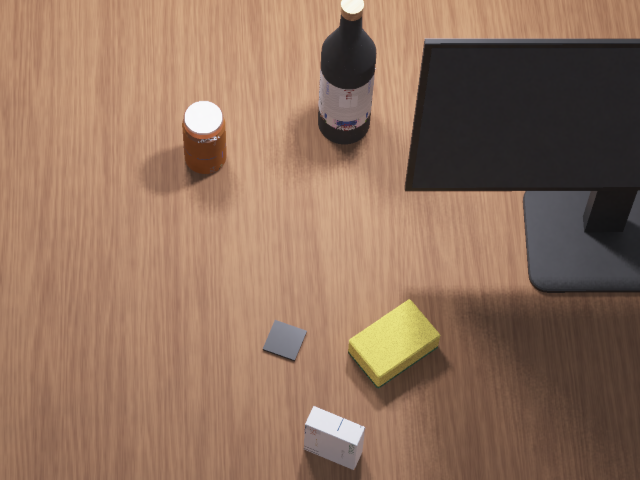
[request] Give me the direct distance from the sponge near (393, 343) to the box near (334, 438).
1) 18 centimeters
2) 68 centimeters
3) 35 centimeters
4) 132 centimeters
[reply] 1) 18 centimeters
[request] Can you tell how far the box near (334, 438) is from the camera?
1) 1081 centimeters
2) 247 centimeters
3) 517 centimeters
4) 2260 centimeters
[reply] 2) 247 centimeters
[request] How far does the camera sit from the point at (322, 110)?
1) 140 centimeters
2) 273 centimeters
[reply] 2) 273 centimeters
